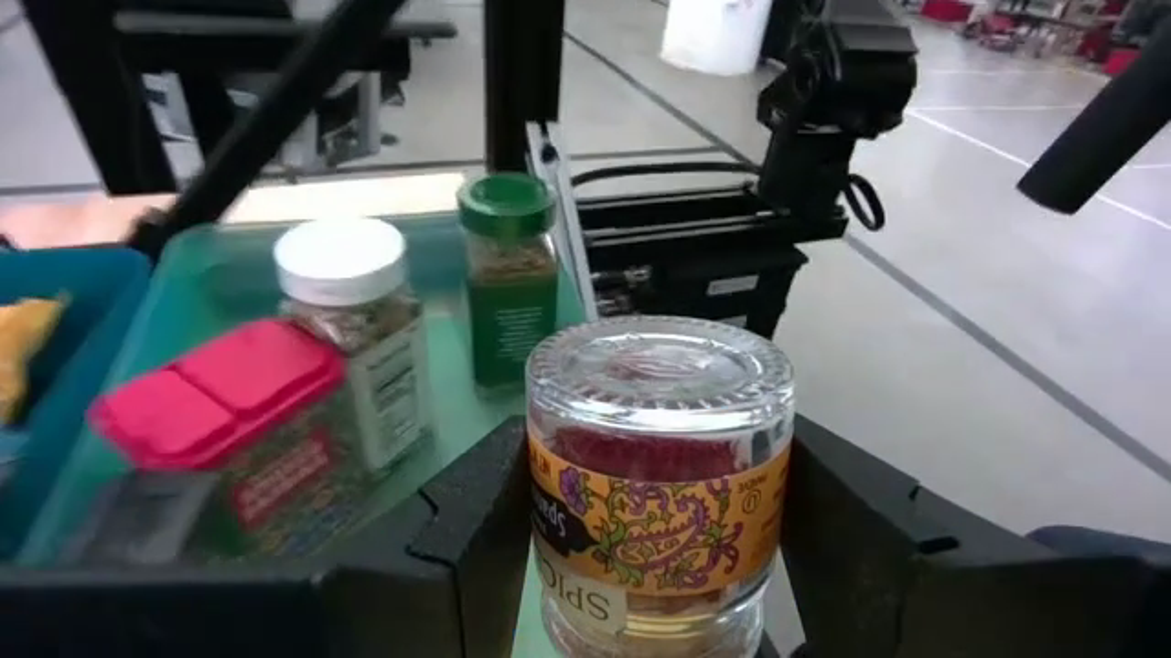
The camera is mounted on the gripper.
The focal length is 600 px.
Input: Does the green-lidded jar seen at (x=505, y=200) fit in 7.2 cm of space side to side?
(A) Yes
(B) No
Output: A
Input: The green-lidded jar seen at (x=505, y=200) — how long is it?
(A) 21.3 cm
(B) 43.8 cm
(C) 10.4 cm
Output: C
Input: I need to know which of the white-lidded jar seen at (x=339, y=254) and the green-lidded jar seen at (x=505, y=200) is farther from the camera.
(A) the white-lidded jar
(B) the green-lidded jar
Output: B
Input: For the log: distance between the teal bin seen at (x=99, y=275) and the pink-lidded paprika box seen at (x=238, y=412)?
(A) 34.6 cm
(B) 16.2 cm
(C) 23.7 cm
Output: B
